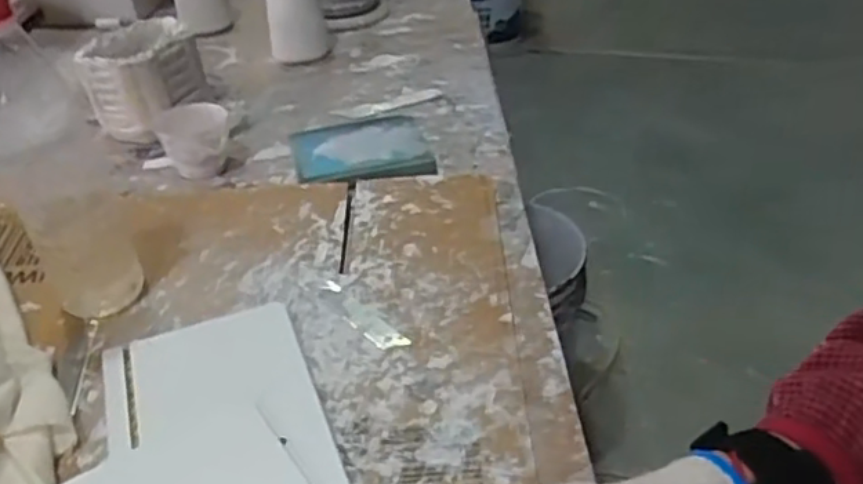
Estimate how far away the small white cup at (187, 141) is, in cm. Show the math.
Edges: (193, 103), (193, 179)
True span: about 6.9 cm
Apparent span = 179 - 103 = 76 px
Focal length: about 800 px
Depth = focal length * true span / apparent span = 800 * 6.9 / 76 = 72.6 cm
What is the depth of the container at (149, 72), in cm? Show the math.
Edges: (87, 99), (202, 62)
True span: about 11.7 cm
Apparent span = sqrt((202 - 87)^2 + (99 - 62)^2) = 121 px
Depth = focal length * true span / apparent span = 800 * 11.7 / 121 = 77.4 cm
